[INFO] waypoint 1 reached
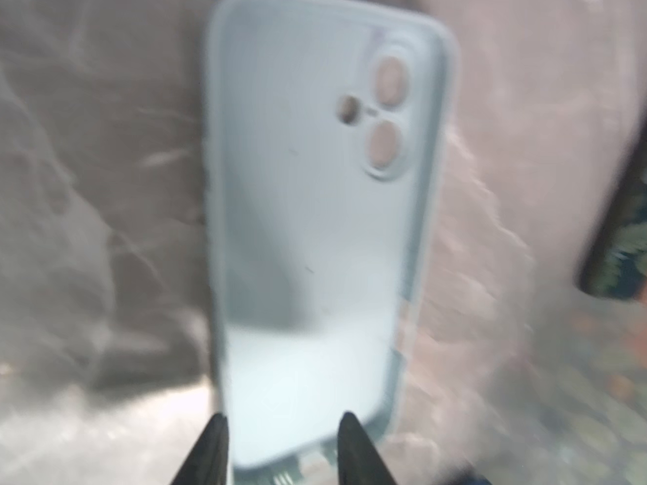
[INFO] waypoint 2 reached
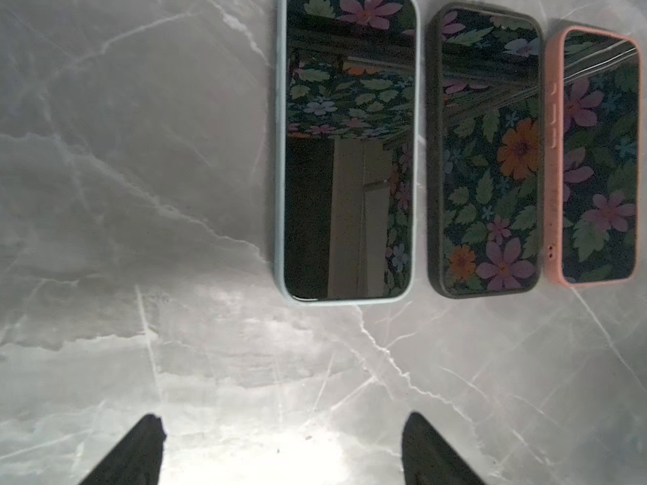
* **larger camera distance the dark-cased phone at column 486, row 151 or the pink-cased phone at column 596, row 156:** the pink-cased phone
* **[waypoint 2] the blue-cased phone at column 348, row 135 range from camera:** 17 centimetres
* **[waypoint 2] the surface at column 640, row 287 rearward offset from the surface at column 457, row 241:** 8 centimetres
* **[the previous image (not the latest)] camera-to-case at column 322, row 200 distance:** 10 centimetres
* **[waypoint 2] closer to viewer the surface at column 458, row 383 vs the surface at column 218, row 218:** the surface at column 218, row 218
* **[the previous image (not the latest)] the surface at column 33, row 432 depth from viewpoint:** 8 centimetres
